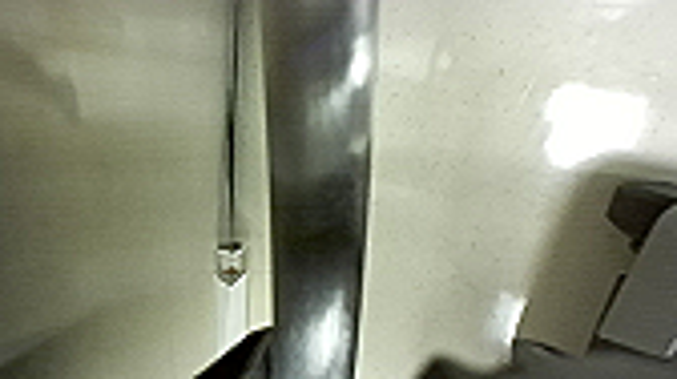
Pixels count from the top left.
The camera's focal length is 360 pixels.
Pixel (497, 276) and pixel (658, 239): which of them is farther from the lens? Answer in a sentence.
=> Pixel (497, 276) is farther.
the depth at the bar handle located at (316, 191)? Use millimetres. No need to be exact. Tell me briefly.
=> Around 228 millimetres.
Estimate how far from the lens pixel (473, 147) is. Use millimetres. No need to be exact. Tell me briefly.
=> About 692 millimetres.
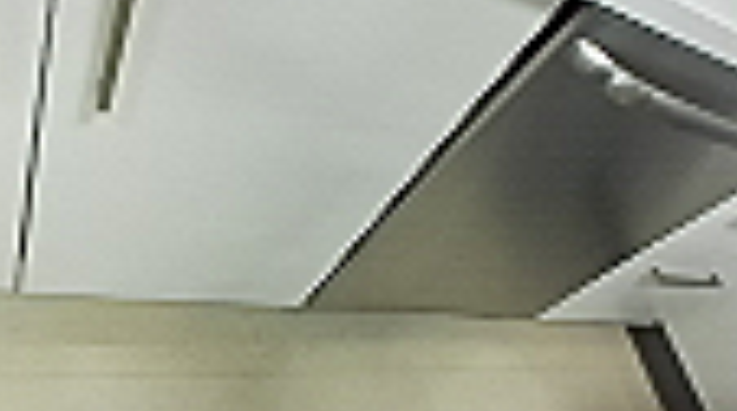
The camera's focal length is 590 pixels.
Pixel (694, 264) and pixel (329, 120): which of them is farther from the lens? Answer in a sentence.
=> Pixel (694, 264) is farther.
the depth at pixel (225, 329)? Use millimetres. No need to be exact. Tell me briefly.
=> Around 1136 millimetres.
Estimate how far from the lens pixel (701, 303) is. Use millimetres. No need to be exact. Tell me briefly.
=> About 1578 millimetres.
